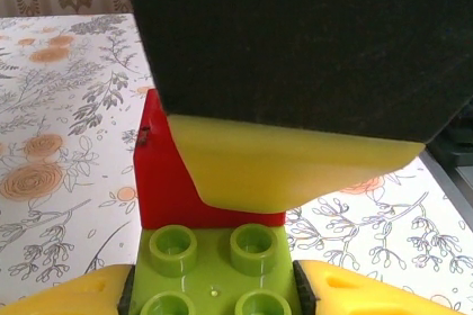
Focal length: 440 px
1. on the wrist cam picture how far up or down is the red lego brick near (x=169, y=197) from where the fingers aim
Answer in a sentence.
Go 1.9cm up.
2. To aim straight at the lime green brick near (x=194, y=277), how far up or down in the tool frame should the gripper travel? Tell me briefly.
Should be 0.9cm up.
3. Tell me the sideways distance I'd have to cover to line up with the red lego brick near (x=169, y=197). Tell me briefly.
Probably 0.9cm to the left.
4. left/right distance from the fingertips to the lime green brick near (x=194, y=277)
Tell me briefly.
From here, 0.4cm to the left.
